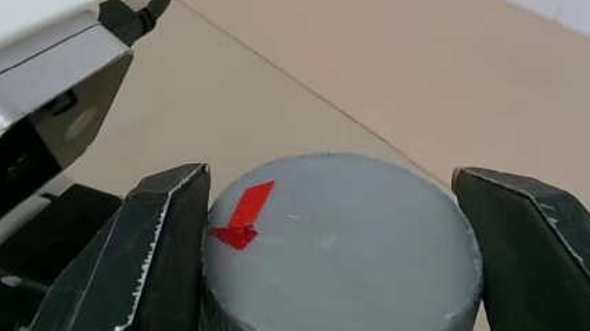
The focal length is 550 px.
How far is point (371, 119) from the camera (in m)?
0.412
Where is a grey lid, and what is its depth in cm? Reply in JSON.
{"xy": [331, 266], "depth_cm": 8.3}
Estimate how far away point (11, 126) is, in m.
0.094
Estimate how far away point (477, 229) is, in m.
0.096
